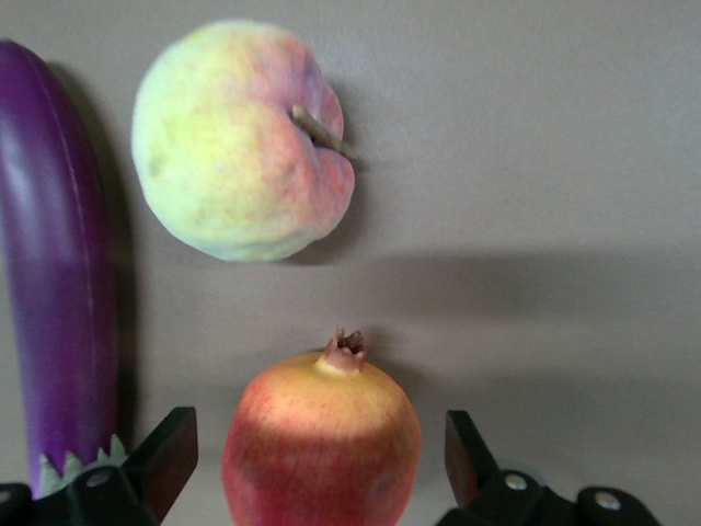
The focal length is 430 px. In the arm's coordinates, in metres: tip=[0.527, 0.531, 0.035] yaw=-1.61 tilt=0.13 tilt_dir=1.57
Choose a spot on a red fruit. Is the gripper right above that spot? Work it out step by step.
Red fruit: at (322, 448)
Spot straight below the gripper: (325, 419)
Offset right in the picture: about 0.004 m
Offset up in the picture: about 0.003 m
Picture right, in the arm's axes = (cos(yaw), sin(yaw)) = (cos(-1.61), sin(-1.61)) = (-0.039, -0.999)
Picture up, in the arm's axes = (-sin(yaw), cos(yaw)) = (0.999, -0.039)
Move = offset right * picture right + offset up * picture up = 0.004 * (-0.039, -0.999) + 0.003 * (0.999, -0.039) = (0.003, -0.004) m
Goal = tip + move = (0.527, 0.531) + (0.003, -0.004) = (0.530, 0.527) m
Distance to move = sqrt(0.003^2 + (-0.004)^2) = 0.005 m
Lined up (within 0.02 m)? 0.005 < 0.02, so yes
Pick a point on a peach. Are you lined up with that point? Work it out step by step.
Peach: at (237, 181)
Spot straight below the gripper: (325, 419)
Offset right in the picture: about -0.017 m
Offset up in the picture: about 0.088 m
Picture right, in the arm's axes = (cos(yaw), sin(yaw)) = (cos(-1.61), sin(-1.61)) = (-0.039, -0.999)
Picture up, in the arm's axes = (-sin(yaw), cos(yaw)) = (0.999, -0.039)
Move = offset right * picture right + offset up * picture up = -0.017 * (-0.039, -0.999) + 0.088 * (0.999, -0.039) = (0.089, 0.014) m
Goal = tip + move = (0.527, 0.531) + (0.089, 0.014) = (0.616, 0.545) m
Distance to move = sqrt(0.089^2 + 0.014^2) = 0.090 m
Lined up (within 0.02 m)? 0.090 >= 0.02, so no
